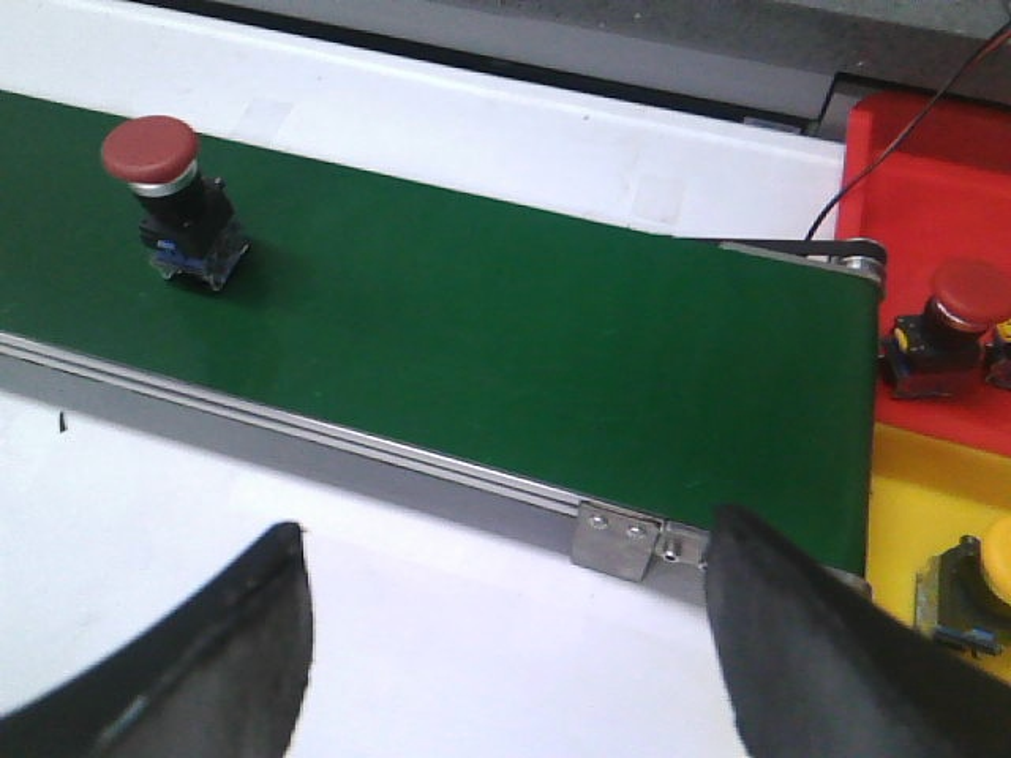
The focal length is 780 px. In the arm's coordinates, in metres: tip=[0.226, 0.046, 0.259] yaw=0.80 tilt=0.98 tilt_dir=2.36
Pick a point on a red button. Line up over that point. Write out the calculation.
Red button: pixel (149, 150)
Spot straight below the gripper: below the image
Gap right in the image ≈ -0.141 m
Gap up in the image ≈ 0.210 m
Image right, in the arm's axes = (cos(yaw), sin(yaw)) = (cos(0.80), sin(0.80)) = (0.697, 0.717)
Image up, in the arm's axes = (-sin(yaw), cos(yaw)) = (-0.717, 0.697)
Move = gap right × image right + gap up × image up = -0.141 × (0.697, 0.717) + 0.210 × (-0.717, 0.697) = (-0.249, 0.045) m
New position = tip + move = (0.226, 0.046) + (-0.249, 0.045) = (-0.023, 0.091) m
Distance to move = √((-0.249)² + 0.045²) = 0.253 m
Lined up already (within 0.02 m)? 0.253 ≥ 0.02, so no
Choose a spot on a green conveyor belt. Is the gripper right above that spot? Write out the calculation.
Green conveyor belt: pixel (668, 378)
Spot straight below the gripper: below the image
Gap right in the image ≈ 0.069 m
Gap up in the image ≈ 0.150 m
Image right, in the arm's axes = (cos(yaw), sin(yaw)) = (cos(0.80), sin(0.80)) = (0.697, 0.717)
Image up, in the arm's axes = (-sin(yaw), cos(yaw)) = (-0.717, 0.697)
Move = gap right × image right + gap up × image up = 0.069 × (0.697, 0.717) + 0.150 × (-0.717, 0.697) = (-0.059, 0.154) m
New position = tip + move = (0.226, 0.046) + (-0.059, 0.154) = (0.167, 0.200) m
Distance to move = √((-0.059)² + 0.154²) = 0.165 m
Lined up (within 0.02 m)? 0.165 ≥ 0.02, so no
